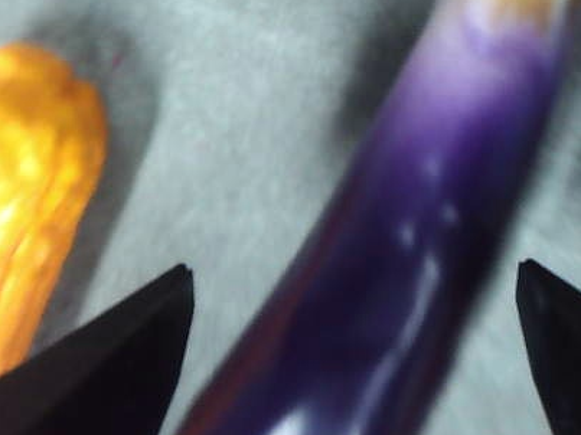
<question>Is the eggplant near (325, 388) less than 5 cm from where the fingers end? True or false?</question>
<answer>True</answer>
